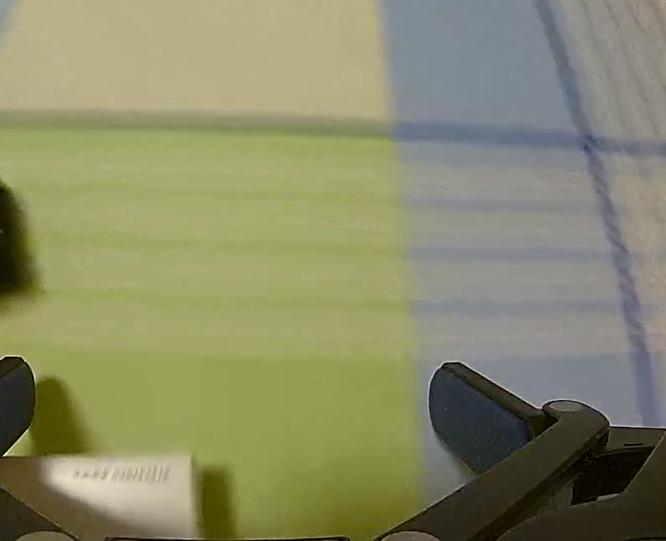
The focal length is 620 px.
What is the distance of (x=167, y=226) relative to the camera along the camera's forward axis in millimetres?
180

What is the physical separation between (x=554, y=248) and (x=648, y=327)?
0.139 ft

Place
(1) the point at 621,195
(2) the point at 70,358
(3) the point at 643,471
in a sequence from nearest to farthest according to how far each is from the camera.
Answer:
(3) the point at 643,471 < (2) the point at 70,358 < (1) the point at 621,195

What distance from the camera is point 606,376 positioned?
0.582ft

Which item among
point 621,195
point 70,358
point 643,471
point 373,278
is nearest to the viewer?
point 643,471

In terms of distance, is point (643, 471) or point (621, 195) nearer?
point (643, 471)

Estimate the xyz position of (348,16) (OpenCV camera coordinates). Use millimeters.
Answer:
(8, -97, 227)

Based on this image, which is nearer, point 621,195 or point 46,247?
point 46,247

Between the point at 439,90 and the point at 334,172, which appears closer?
the point at 334,172

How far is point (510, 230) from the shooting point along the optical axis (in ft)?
0.639

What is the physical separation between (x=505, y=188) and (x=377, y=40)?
0.243ft

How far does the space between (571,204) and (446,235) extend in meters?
0.049

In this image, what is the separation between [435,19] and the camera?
232 millimetres

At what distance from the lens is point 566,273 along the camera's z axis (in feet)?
0.625

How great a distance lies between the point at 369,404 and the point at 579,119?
0.443 feet

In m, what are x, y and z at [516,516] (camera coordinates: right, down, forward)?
(0.023, 0.030, 0.071)

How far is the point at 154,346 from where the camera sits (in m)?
0.164

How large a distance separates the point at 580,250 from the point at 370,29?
0.366 feet

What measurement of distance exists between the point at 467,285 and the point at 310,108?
7.8cm

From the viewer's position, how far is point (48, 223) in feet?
0.573

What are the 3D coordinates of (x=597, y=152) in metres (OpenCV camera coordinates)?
(0.099, -0.041, 0.214)

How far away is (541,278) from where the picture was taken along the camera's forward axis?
189 millimetres

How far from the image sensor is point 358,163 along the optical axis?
0.198 m
